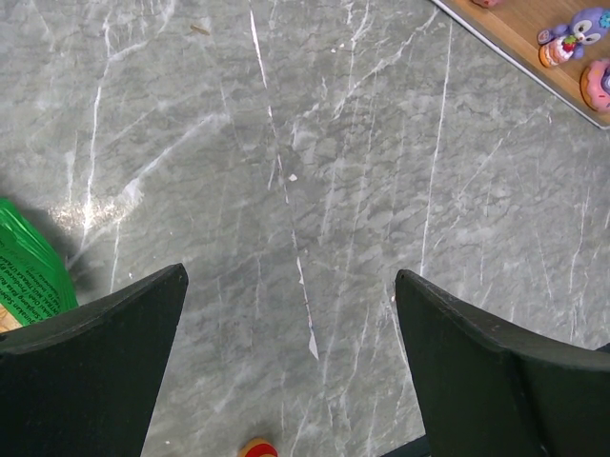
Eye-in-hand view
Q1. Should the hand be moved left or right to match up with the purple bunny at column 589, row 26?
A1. right

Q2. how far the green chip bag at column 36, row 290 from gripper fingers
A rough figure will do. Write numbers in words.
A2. thirteen centimetres

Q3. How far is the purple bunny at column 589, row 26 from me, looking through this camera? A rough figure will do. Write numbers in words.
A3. thirty-seven centimetres

